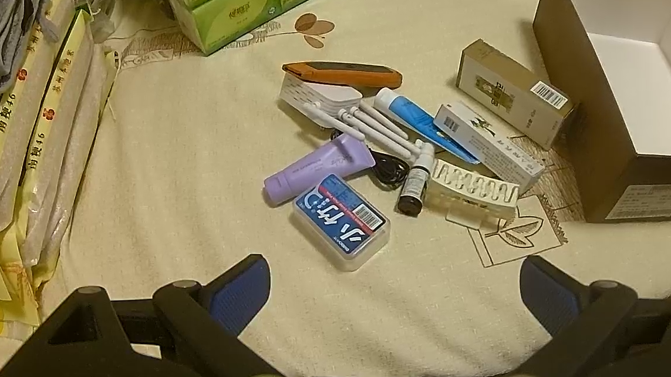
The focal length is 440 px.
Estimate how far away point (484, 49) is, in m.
0.503
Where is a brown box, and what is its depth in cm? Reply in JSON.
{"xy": [670, 132], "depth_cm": 51.7}
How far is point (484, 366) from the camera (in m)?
0.353
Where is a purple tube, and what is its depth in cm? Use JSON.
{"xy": [343, 155], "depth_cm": 44.5}
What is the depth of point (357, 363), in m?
0.346
